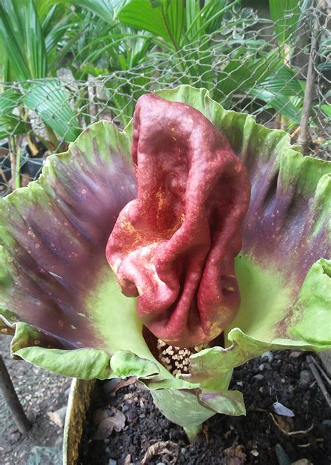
**Between point (183, 135) and the twig on ground at (291, 431), how much farther out is the latter? Tell me briefly.**
It's 23.4 centimeters deeper.

**Of the dried brown leaf at (161, 451) and the amorphophallus paeoniifolius flower at (181, 225), which has the smaller depth? Tell me briefly.**
That would be the amorphophallus paeoniifolius flower.

**Is point (295, 385) nearer the camera than point (180, 321), or is it the reverse? Tell me briefly.**
Point (180, 321) sits closer.

**If I'm looking through this camera, how far away is point (22, 377)? Tell me briefly.**
Point (22, 377) sits about 113.0 centimeters away.

**how far the amorphophallus paeoniifolius flower at (181, 225) from the dried brown leaf at (161, 451)
Tell me briefly.**
Estimated: 31.4 centimeters.

